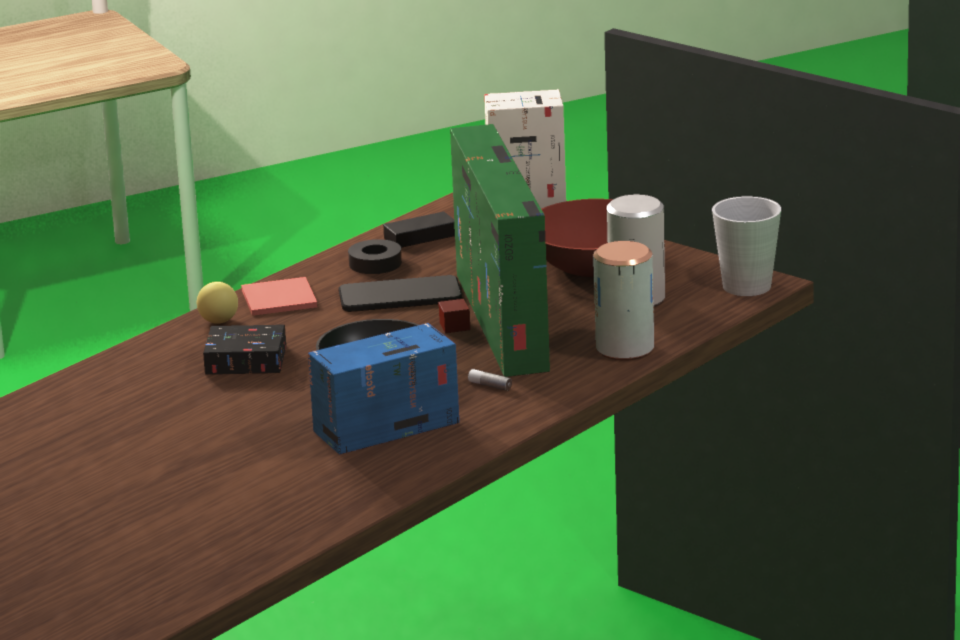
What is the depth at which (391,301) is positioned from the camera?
139.17 inches

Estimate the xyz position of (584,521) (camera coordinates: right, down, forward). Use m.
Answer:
(0.160, 0.309, 4.589)

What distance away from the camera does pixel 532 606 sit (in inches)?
171.44

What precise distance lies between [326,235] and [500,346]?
2.373m

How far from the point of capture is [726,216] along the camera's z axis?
3.546 meters

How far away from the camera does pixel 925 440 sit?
3.917m

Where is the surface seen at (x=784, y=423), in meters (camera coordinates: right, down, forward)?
(0.415, 0.141, 4.073)

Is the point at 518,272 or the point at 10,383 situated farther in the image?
the point at 10,383

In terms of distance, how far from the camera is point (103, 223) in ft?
19.017

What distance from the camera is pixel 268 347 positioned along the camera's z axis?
3.381 meters

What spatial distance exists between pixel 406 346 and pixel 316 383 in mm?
104

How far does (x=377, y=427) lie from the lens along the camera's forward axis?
319.7 centimetres

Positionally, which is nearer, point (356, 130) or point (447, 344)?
point (447, 344)

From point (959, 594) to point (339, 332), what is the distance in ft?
4.319

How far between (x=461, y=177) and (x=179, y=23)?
2.455m

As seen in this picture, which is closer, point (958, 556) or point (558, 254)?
point (558, 254)

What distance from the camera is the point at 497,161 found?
135.16 inches

